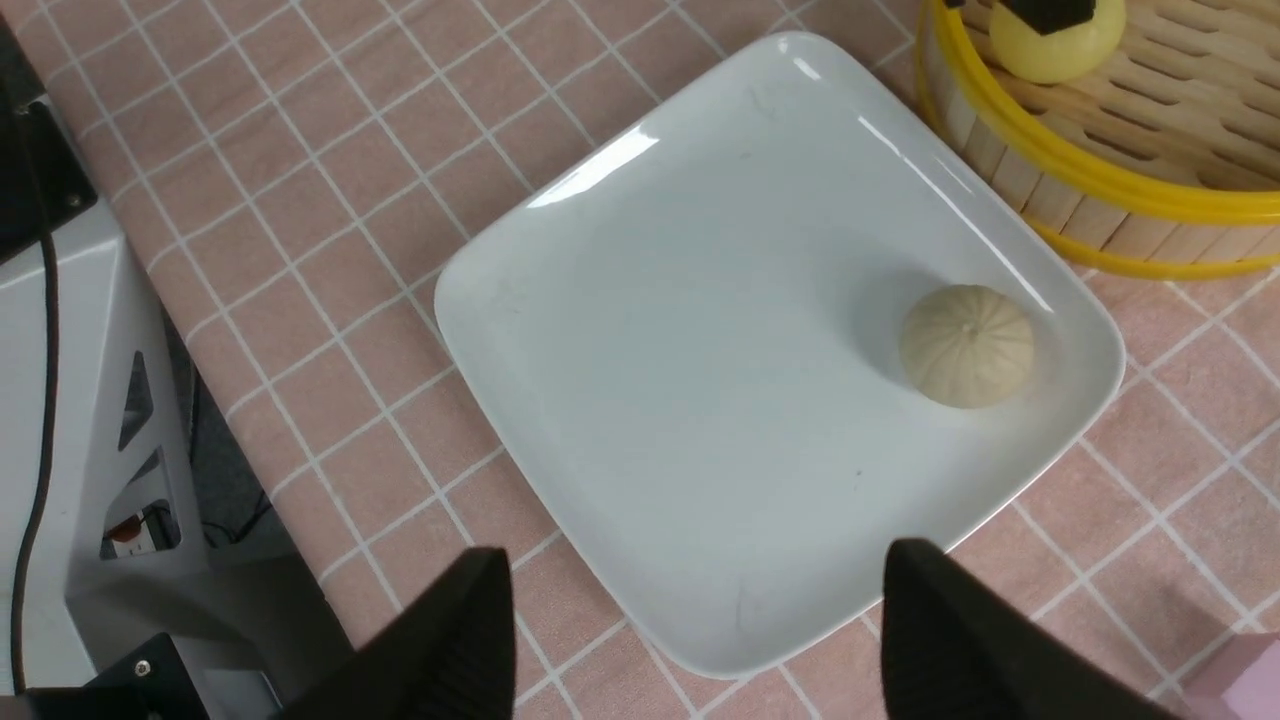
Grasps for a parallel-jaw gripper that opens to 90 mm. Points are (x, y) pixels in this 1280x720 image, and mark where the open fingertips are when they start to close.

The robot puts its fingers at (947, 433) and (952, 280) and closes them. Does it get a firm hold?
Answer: Yes

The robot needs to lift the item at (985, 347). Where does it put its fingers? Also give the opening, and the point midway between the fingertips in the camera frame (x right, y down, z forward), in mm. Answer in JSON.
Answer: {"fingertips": [[879, 317], [1046, 396]], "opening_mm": 76, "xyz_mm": [129, -9, 391]}

